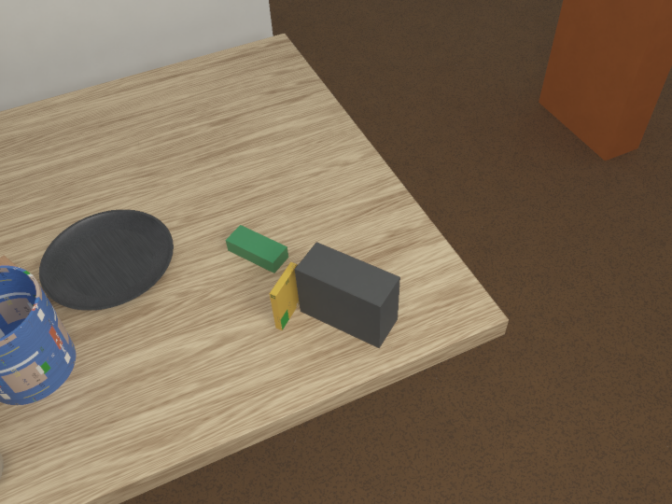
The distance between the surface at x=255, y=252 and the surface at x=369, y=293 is 16 cm.
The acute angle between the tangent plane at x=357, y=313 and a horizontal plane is 90°.
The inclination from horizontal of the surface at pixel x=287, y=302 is 90°.
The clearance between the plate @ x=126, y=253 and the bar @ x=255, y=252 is 6 cm.
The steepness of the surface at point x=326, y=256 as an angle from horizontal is 0°.
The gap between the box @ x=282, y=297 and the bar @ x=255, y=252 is 4 cm.
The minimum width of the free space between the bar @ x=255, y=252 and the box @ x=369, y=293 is 5 cm.
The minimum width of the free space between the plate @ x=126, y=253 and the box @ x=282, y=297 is 14 cm.
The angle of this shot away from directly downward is 41°.
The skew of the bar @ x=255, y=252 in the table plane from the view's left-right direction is 32°.
